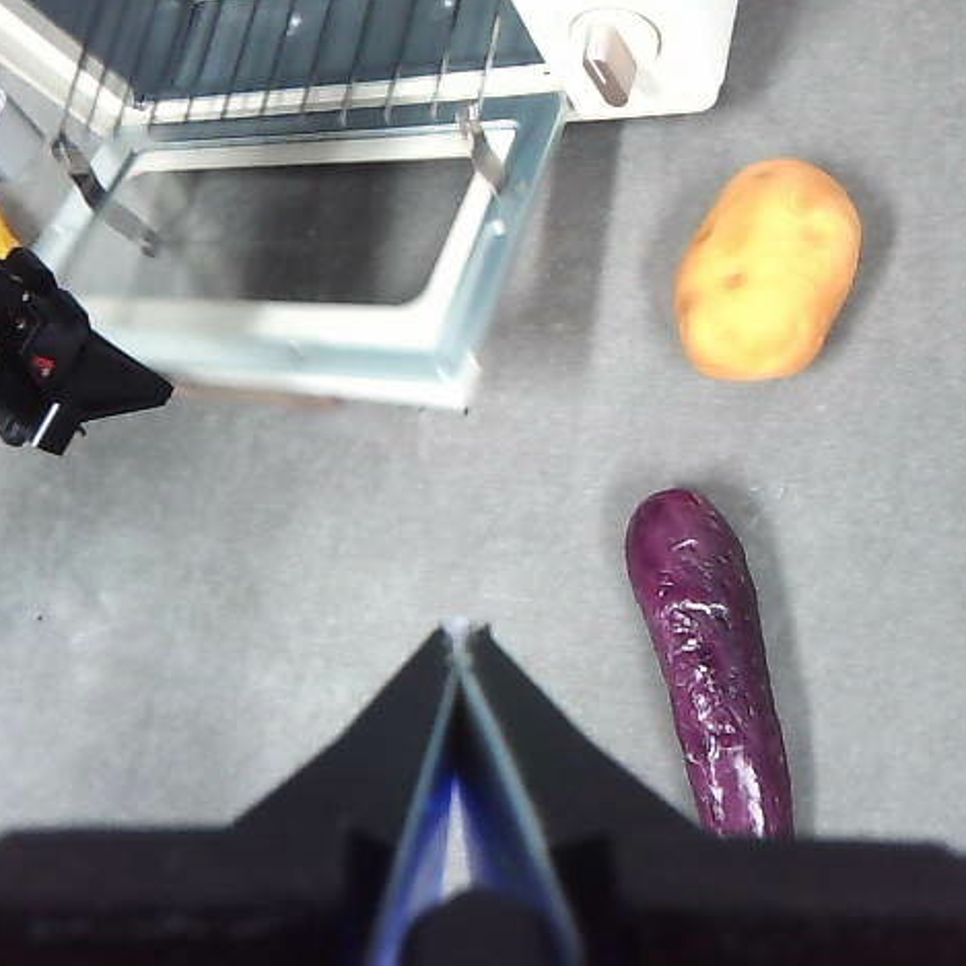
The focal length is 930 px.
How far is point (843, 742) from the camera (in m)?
0.346
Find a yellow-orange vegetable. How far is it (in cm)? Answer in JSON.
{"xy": [765, 281], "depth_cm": 34.7}
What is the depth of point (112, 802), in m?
0.473
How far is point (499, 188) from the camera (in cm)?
41.9
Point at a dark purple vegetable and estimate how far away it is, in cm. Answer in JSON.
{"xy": [686, 563], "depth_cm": 34.4}
